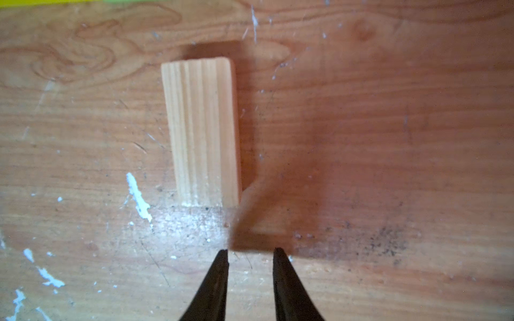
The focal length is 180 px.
Prompt: In this image, is the wood block located at 199,83 narrower than 70 millimeters?
A) No B) Yes
Response: B

